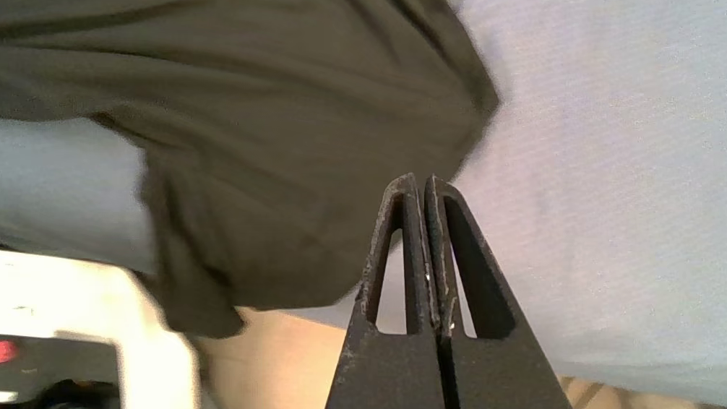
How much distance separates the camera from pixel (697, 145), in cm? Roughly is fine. Depth: 41 cm.
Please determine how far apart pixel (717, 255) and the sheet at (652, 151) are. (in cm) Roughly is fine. Just about 11 cm.
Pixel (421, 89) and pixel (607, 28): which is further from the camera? It's pixel (607, 28).
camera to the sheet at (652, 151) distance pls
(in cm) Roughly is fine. It's 41 cm away.
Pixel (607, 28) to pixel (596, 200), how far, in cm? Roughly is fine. Around 17 cm, point to point.
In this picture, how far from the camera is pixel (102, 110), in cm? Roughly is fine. That's 32 cm.
